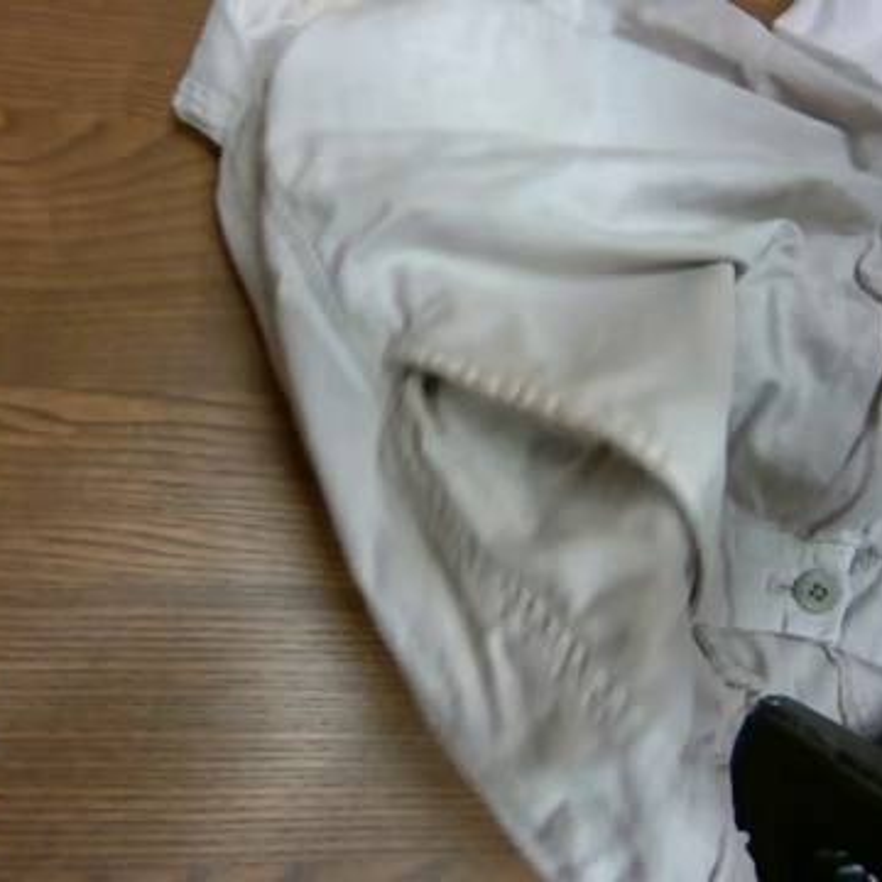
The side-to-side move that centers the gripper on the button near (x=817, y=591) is 17.6 cm to the right.
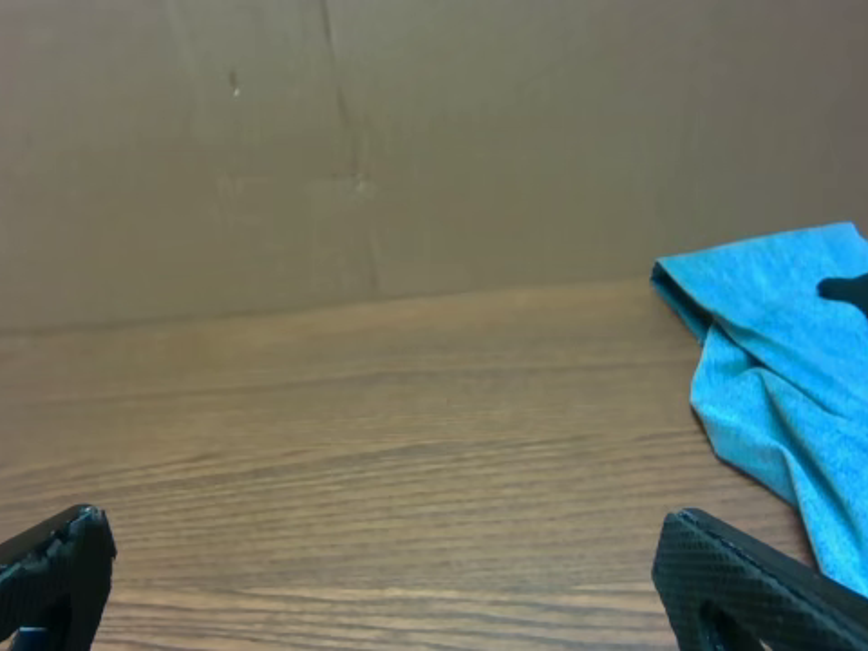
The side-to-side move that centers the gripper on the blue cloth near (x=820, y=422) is 22.6 cm to the right.
